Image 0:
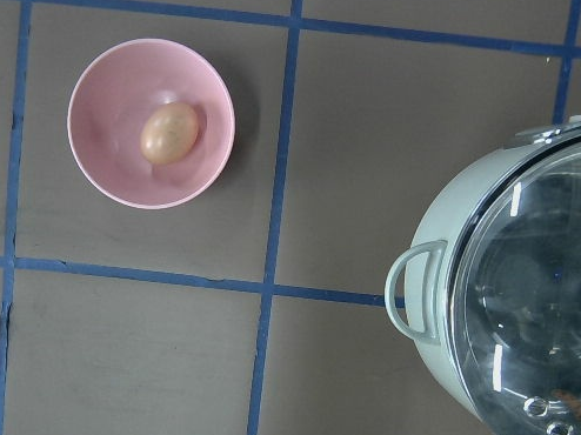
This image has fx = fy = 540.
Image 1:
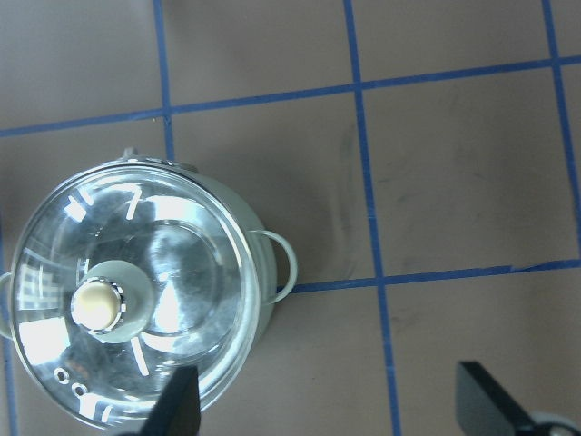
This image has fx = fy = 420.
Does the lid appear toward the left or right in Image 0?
Right.

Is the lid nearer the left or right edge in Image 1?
Left.

